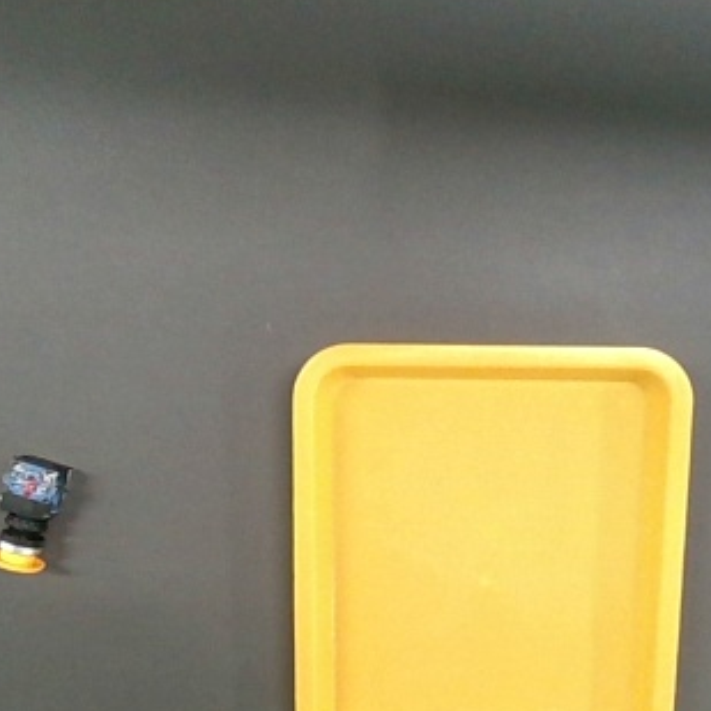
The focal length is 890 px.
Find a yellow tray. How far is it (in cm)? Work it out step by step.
Position in the image: (488, 498)
Edge pixels: (295, 578), (679, 583)
Span in pixels = √((679 - 295)² + (583 - 578)²) = 384 px
Real span ≈ 26.2 cm
Depth = focal length · real span / span in pixels = 890 · 26.2 / 384 = 60.7 cm
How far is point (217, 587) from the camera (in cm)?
64.7
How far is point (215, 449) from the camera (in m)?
0.632
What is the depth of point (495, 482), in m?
0.625
